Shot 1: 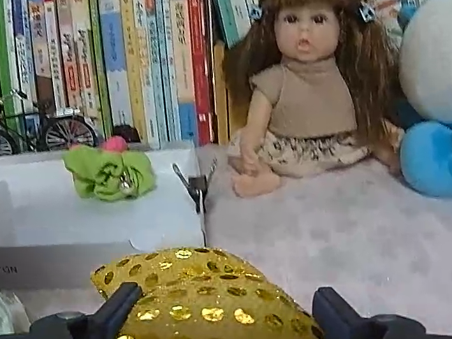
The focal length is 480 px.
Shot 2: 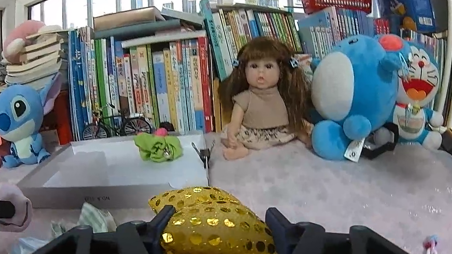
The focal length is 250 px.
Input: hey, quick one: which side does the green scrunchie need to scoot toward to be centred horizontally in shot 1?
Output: right
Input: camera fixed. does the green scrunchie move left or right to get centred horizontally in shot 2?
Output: right
